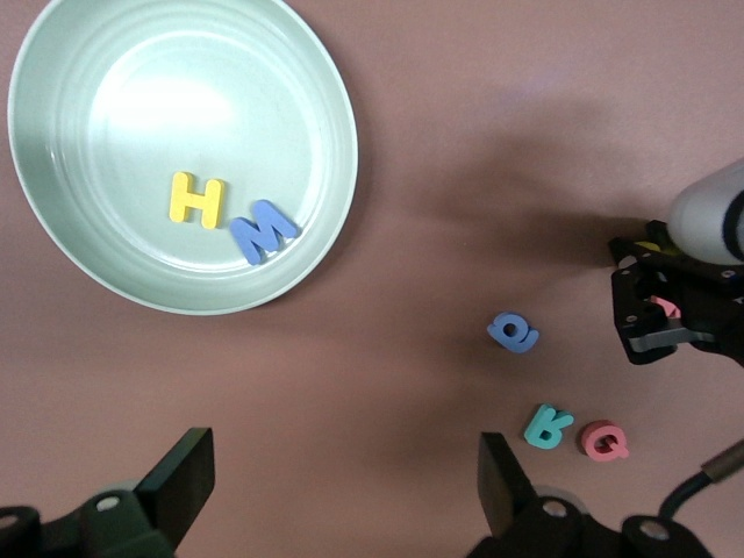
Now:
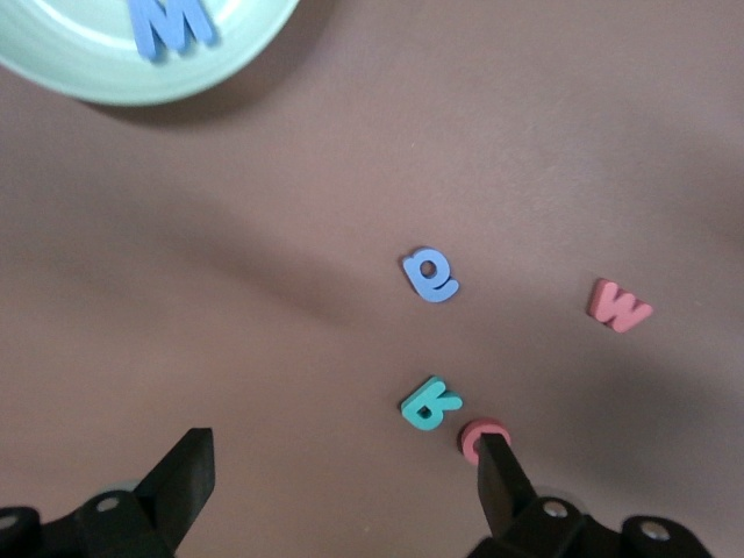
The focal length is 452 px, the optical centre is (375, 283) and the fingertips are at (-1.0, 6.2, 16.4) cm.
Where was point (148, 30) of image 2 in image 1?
[250, 245]
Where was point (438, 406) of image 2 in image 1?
[555, 427]
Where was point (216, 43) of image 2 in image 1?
[299, 233]
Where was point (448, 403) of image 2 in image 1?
[562, 422]
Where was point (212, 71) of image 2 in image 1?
[306, 258]
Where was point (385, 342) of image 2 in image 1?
[495, 392]
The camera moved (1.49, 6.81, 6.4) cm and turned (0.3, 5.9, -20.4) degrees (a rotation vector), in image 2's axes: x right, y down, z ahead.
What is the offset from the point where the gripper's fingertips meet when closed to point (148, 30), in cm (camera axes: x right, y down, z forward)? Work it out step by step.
Match in image 1: (250, 245)
Lens distortion: small
Corrected for the turn = (250, 245) rotated by (-0.3, -5.9, 20.4) degrees = (221, 195)
Disparity in y = 195 - 30 = 165 px
Pixels from centre = 195 - 283 = -88 px
Depth = (focal length × move down - pixels from centre × move ahead) / disparity = (452 × 6.81 - (-88) × 6.4) / 165 = (3078.12 - (-563.2)) / 165 = 3641.32 / 165 = 22.1 cm
Right of the camera ≈ -11.3 cm
Down from the camera ≈ -12.5 cm
Offset = (right, down, depth) - fingertips = (-11.3, -12.5, 22.1) - (-1.0, 6.2, 16.4) = (-10.3, -18.7, 5.7) cm
Between the fingers? no
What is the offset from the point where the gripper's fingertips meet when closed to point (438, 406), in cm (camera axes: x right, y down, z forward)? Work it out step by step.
Match in image 1: (555, 427)
Lens distortion: small
Corrected for the turn = (555, 427) rotated by (-0.3, -5.9, 20.4) degrees = (445, 470)
Disparity in y = 470 - 406 = 64 px
Pixels from centre = 470 - 283 = 187 px
Depth = (focal length × move down - pixels from centre × move ahead) / disparity = (452 × 6.81 - 187 × 6.4) / 64 = (3078.12 - 1196.8) / 64 = 1881.32 / 64 = 29.4 cm
Right of the camera = (x - centre x) × depth / focal length = (438 - 375) × 29.4 / 452 = 4.1 cm
Down from the camera = (y - centre y) × depth / focal length = (406 - 283) × 29.4 / 452 = 8.0 cm
Offset = (right, down, depth) - fingertips = (4.1, 8.0, 29.4) - (-1.0, 6.2, 16.4) = (5.1, 1.8, 13.0) cm
Between the fingers? no
